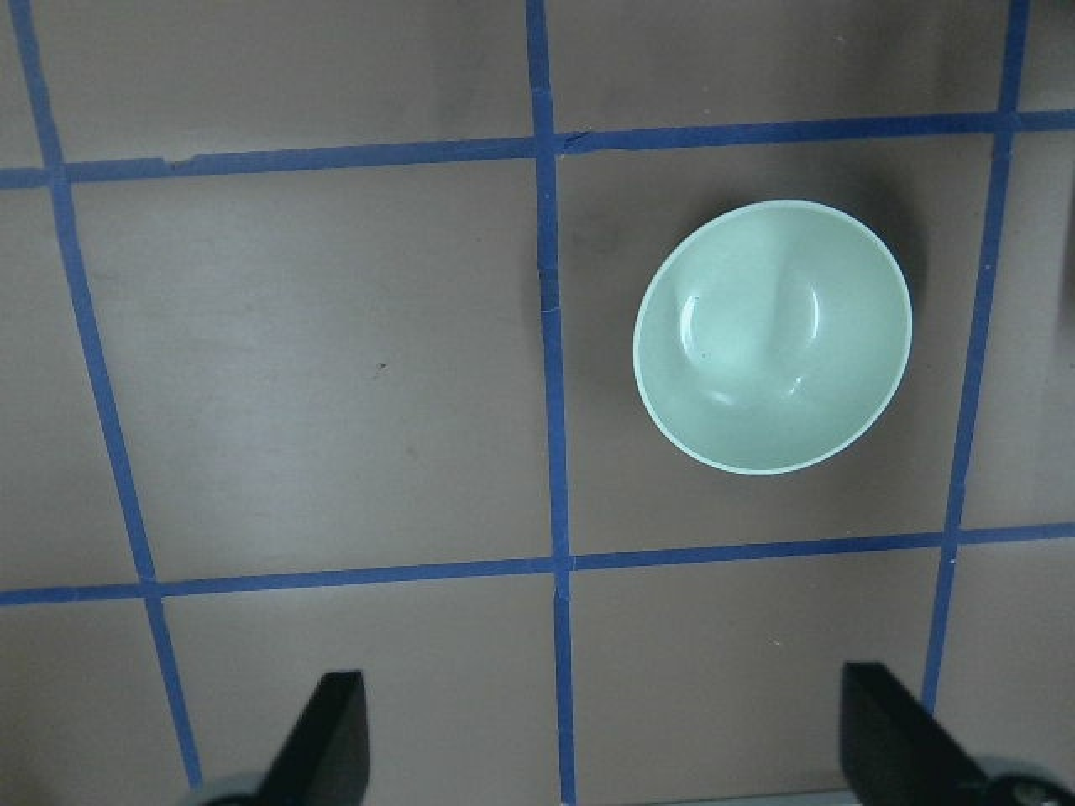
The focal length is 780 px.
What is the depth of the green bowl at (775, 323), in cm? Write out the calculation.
True span ≈ 13.3 cm
Opposite edges: (772, 202), (772, 472)
Span in the image = 472 − 202 = 270 px
Depth = focal length × true span / span in the image = 780 × 13.3 / 270 = 38.4 cm
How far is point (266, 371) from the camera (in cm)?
42.5
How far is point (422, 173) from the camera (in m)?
0.395
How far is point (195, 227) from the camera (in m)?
0.399
